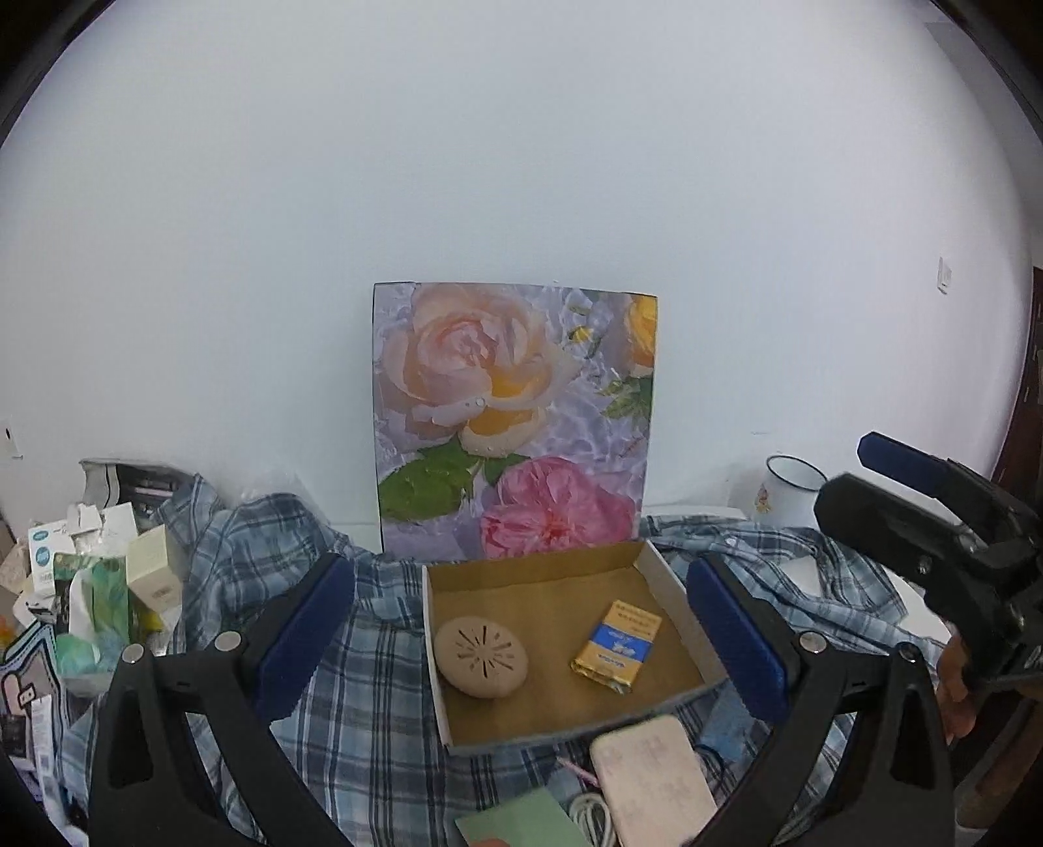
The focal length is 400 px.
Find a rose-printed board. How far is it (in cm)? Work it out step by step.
Location: (512, 398)
Opposite edges: (375, 421), (649, 421)
Size in pixels = 649 - 375 = 274 px
True size ≈ 29.0 cm
Depth = focal length × true size / size in pixels = 400 × 29.0 / 274 = 42.3 cm
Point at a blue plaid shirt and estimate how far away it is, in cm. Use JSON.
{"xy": [360, 736], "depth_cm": 22.7}
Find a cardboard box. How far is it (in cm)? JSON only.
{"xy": [552, 598], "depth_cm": 37.8}
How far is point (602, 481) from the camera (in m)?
0.431
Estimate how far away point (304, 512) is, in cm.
37.9
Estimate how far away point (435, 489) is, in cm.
40.5
